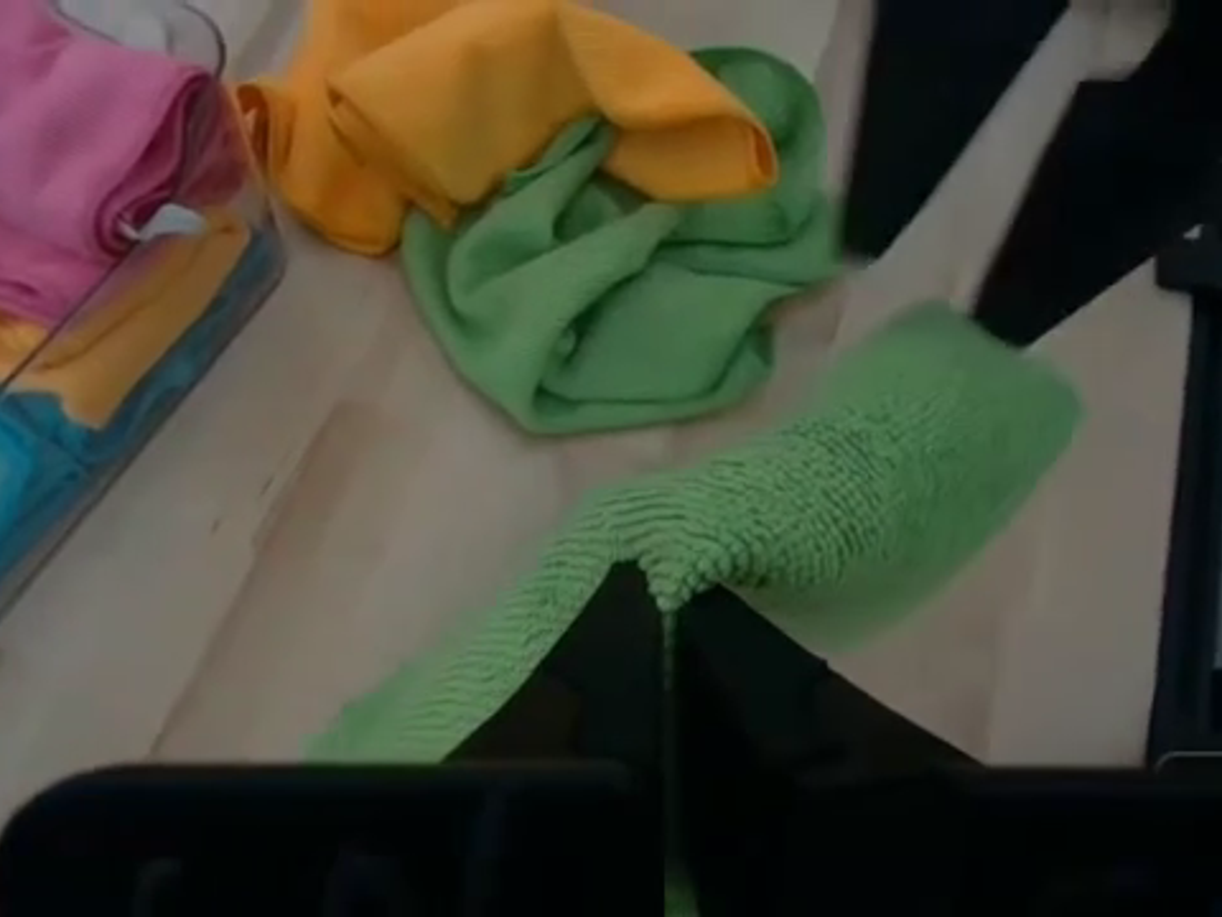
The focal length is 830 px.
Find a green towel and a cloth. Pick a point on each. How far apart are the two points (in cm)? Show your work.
Green towel: pixel (596, 291), depth ≈ 32.1 cm
Cloth: pixel (36, 131), depth ≈ 25.4 cm
Offset in the image plane ≈ 17.9 cm
Depth offset = 32.1 − 25.4 = 6.7 cm
Distance = √(offset in the image plane² + depth offset²) = √(17.9² + 6.7²) = 19.1 cm
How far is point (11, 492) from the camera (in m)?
0.291
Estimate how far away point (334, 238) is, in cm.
36.5
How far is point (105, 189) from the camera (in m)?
0.255
